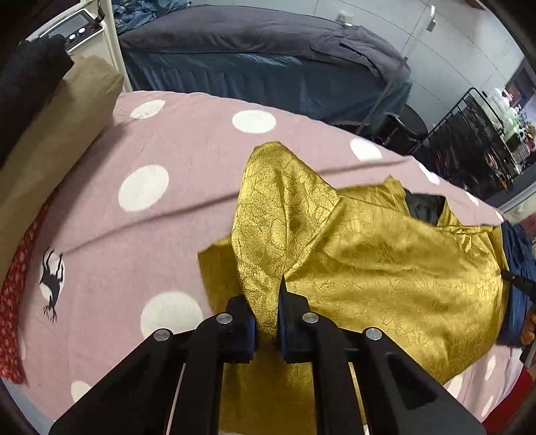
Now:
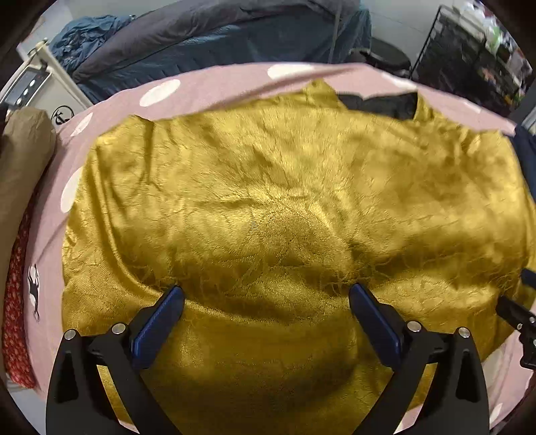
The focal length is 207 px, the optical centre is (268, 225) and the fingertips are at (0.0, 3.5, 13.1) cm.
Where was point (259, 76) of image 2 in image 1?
[346, 149]
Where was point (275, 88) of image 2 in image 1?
[360, 168]
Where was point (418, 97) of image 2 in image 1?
[445, 201]
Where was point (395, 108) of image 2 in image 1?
[427, 206]
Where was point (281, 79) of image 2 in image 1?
[365, 162]
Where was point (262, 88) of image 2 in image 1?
[353, 166]
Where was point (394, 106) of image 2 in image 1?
[426, 203]
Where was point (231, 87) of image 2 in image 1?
[328, 152]
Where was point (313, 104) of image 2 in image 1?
[394, 203]
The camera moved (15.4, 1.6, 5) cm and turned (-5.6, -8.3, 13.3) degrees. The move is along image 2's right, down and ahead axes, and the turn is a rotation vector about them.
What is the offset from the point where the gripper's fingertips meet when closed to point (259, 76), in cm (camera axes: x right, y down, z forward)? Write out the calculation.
In image 1: (346, 149)
Lens distortion: too large to triangulate
Estimated depth ≈ 23.4 cm
Right of the camera ≈ -1.3 cm
Down from the camera ≈ -20.7 cm
Offset = (right, down, depth) − fingertips = (-1.3, -20.7, 23.4) − (0.0, 3.5, 13.1) = (-1.3, -24.2, 10.3) cm
Would the fingertips close on that exact spot? no
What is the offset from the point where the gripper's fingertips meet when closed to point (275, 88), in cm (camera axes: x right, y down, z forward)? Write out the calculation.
In image 1: (360, 168)
Lens distortion: too large to triangulate
Estimated depth ≈ 21.9 cm
Right of the camera ≈ 0.9 cm
Down from the camera ≈ -17.2 cm
Offset = (right, down, depth) − fingertips = (0.9, -17.2, 21.9) − (0.0, 3.5, 13.1) = (0.9, -20.7, 8.8) cm
Would the fingertips close on that exact spot? no
